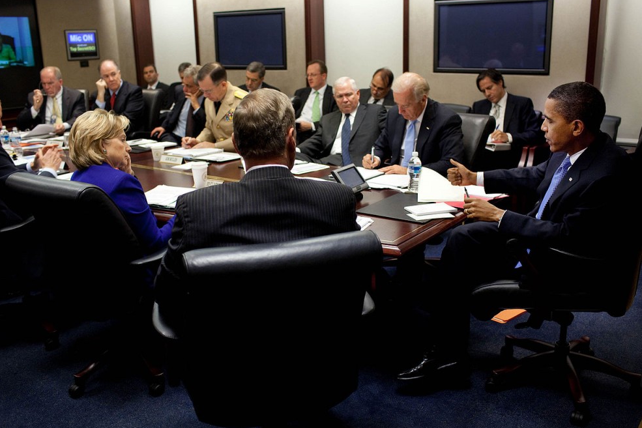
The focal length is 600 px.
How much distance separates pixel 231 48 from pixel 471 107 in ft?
11.6

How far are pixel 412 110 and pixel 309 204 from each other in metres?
2.37

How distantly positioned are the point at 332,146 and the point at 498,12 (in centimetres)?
236

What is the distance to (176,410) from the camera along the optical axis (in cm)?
261

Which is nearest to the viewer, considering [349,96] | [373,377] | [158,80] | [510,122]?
[373,377]

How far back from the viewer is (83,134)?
2.60 metres

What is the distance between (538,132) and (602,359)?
306cm

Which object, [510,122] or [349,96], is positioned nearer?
[349,96]

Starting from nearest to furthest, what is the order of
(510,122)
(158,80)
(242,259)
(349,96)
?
(242,259) → (349,96) → (510,122) → (158,80)

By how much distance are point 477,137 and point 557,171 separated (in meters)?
1.27

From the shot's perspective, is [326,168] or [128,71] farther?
[128,71]

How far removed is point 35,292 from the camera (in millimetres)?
3888

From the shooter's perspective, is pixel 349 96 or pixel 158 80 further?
pixel 158 80

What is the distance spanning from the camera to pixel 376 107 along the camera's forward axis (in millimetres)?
4700

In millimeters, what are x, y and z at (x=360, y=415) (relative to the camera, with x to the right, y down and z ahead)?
(166, 856, 2560)

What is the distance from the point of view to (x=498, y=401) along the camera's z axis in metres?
2.64

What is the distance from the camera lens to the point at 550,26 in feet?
18.4

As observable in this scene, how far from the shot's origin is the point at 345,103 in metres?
4.66

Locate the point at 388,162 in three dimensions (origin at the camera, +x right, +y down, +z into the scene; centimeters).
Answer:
(47, -36, 420)

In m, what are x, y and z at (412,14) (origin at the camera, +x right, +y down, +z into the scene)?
(0.97, -2.11, 6.36)

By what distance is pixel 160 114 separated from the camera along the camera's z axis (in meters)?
6.43

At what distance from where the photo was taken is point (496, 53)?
597 cm

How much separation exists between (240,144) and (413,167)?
1.55 m
